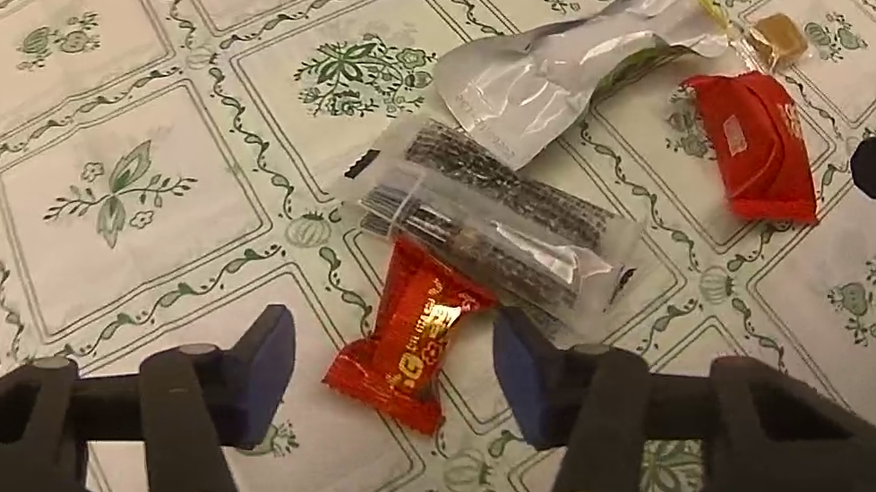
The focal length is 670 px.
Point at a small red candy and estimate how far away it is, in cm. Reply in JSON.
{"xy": [412, 353], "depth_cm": 17.2}
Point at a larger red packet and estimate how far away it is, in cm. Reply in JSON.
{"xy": [760, 148], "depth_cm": 20.7}
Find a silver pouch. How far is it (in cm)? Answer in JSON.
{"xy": [528, 85], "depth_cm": 22.1}
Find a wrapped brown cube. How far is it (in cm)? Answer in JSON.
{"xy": [776, 34], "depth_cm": 25.0}
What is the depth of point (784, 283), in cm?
19.9
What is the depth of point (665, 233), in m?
0.21
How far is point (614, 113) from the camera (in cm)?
23.8
